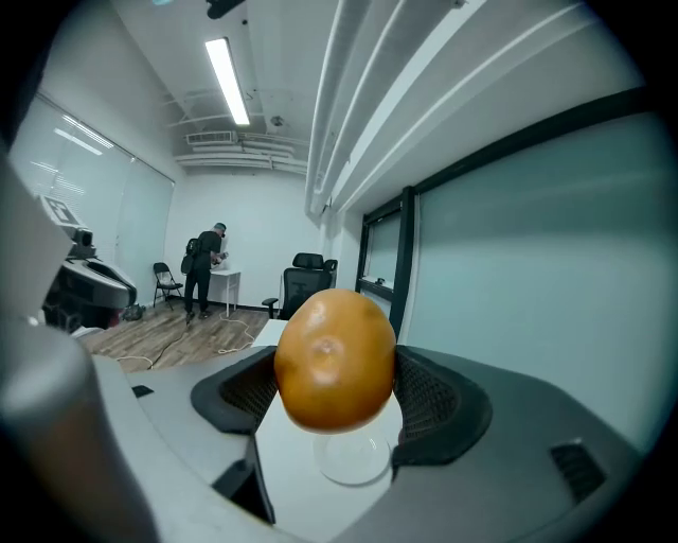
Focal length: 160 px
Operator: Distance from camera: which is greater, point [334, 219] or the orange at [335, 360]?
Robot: Point [334, 219]
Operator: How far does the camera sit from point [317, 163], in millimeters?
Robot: 1337 millimeters
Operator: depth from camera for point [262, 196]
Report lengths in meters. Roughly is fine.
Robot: 2.79 meters
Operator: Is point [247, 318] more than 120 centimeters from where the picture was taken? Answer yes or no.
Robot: Yes
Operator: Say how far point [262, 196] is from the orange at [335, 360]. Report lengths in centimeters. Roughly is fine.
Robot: 343 centimeters
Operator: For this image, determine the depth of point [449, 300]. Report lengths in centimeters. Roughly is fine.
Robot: 84 centimeters
